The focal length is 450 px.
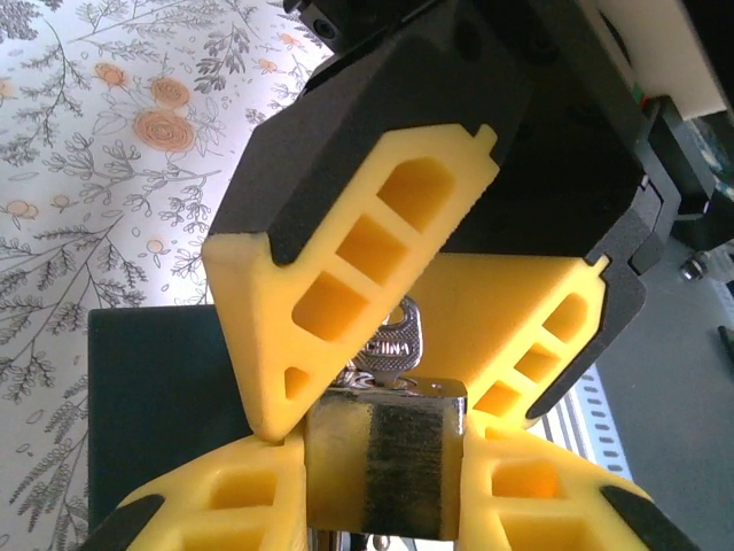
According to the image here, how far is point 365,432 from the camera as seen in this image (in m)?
0.08

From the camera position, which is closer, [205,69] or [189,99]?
[189,99]

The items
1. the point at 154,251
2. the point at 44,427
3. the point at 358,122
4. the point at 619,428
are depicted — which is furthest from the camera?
the point at 619,428

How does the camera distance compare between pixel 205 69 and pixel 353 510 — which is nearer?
pixel 353 510

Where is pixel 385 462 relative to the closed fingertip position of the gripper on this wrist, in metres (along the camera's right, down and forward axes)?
(0.001, -0.002, -0.016)

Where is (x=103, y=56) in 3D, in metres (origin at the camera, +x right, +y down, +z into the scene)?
(-0.192, -0.158, 0.318)

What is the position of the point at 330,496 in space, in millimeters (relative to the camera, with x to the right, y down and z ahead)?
(-7, 39, 78)

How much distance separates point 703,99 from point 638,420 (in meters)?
0.40

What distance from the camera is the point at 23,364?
20.5cm

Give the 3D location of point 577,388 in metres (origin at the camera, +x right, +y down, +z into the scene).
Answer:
(0.180, 0.098, 0.388)

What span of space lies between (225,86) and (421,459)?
364mm

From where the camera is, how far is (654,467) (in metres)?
0.39

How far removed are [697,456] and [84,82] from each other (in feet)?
1.99

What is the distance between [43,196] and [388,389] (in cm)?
25.8

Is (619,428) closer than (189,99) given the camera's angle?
No

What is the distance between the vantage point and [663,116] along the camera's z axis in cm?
9.5

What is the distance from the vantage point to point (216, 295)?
78mm

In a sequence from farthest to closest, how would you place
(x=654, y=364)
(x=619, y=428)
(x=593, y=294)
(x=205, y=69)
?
(x=654, y=364) → (x=619, y=428) → (x=205, y=69) → (x=593, y=294)

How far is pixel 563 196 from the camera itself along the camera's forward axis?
103 millimetres

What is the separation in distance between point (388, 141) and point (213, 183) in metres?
0.27

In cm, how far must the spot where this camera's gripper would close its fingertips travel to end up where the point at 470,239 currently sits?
5.6

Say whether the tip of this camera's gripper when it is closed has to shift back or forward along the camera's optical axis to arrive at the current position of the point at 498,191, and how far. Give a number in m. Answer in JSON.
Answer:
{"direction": "forward", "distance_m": 0.026}

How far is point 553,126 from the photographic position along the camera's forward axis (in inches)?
3.50

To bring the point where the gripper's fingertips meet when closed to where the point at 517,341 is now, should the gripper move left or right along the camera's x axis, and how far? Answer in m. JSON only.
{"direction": "right", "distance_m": 0.028}

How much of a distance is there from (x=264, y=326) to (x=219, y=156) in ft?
0.94

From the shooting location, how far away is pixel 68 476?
193 millimetres

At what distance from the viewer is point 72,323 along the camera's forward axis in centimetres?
22.3
